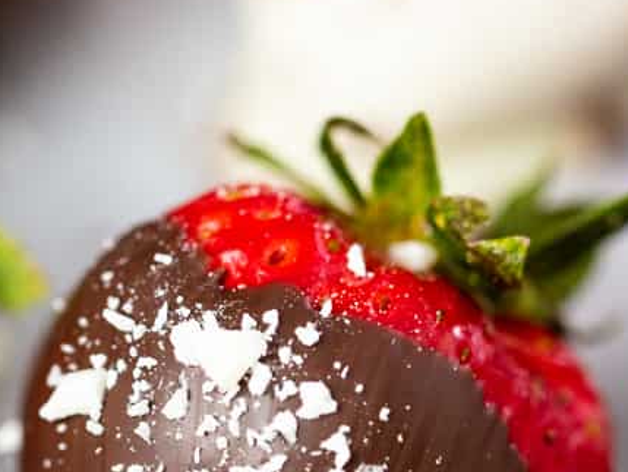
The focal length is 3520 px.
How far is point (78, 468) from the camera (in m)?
0.20
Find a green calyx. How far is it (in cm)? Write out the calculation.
Pixel: (464, 225)
Edges: (236, 144), (590, 260)
Size in pixels = sqrt((590 - 236)^2 + (260 - 144)^2) = 373 px
Physical size ≈ 2.2 cm
Distance from the camera = focal length * physical size / size in pixels = 3520 * 2.2 / 373 = 20.8 cm
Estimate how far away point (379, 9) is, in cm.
24.5
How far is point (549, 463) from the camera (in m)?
0.21
